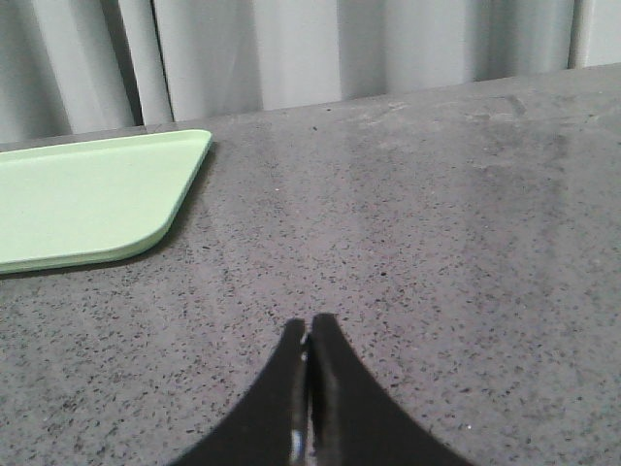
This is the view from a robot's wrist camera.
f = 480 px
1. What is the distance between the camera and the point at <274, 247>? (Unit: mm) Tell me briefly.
The point at <274, 247> sits 315 millimeters from the camera.
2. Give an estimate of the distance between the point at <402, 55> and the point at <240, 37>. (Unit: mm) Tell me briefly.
The distance from the point at <402, 55> to the point at <240, 37> is 213 millimeters.
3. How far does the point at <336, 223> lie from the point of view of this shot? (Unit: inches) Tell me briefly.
The camera is separated from the point at <336, 223> by 13.1 inches.
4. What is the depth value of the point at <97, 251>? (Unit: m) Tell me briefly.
The depth of the point at <97, 251> is 0.309 meters.
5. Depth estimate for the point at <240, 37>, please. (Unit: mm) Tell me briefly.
The camera sees the point at <240, 37> at a depth of 611 millimeters.
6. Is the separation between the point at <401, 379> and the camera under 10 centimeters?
no
